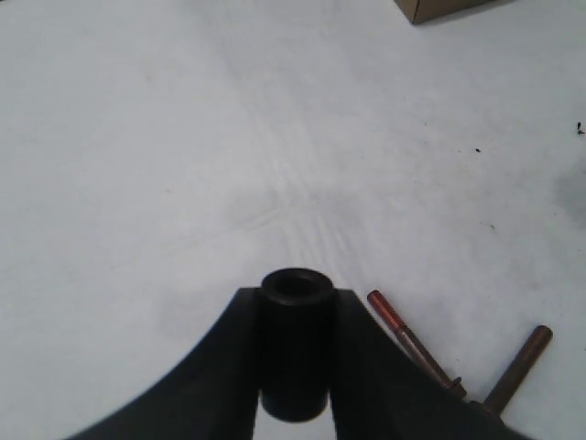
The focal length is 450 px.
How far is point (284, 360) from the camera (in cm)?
10.7
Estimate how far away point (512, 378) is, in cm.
25.2
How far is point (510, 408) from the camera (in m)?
0.253
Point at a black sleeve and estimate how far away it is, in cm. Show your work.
Pixel: (295, 367)
Edges: (293, 422), (300, 269)
Size in pixels = sqrt((300 - 293)**2 + (422 - 269)**2) = 153 px
Actual size ~ 3.8 cm
Depth = focal length * actual size / size in pixels = 450 * 3.8 / 153 = 11.2 cm
